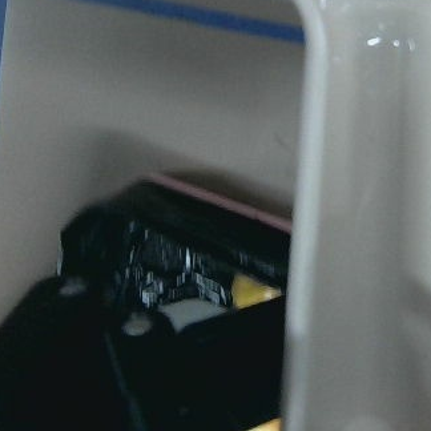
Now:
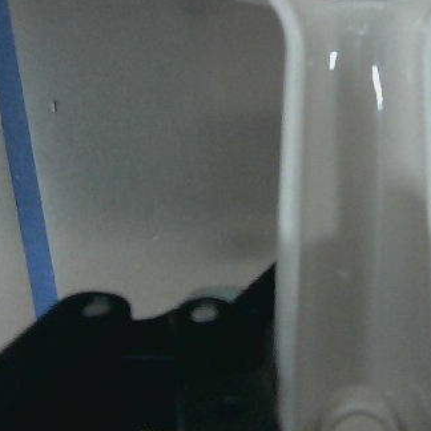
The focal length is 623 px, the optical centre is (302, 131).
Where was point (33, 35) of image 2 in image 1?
out of view
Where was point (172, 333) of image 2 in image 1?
on the gripper
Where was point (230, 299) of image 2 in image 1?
on the gripper
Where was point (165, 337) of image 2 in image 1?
on the gripper
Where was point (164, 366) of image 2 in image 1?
on the gripper
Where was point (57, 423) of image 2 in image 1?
on the gripper
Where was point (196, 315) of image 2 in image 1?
on the gripper
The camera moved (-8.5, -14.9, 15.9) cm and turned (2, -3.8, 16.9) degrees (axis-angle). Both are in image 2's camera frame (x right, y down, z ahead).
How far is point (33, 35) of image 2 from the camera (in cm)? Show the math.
In image 1: out of view, so can't triangulate
Depth by eye ~ 22.0 cm
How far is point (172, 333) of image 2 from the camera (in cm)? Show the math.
In image 1: it moves with the camera, so can't triangulate
Depth by eye ~ 10.6 cm
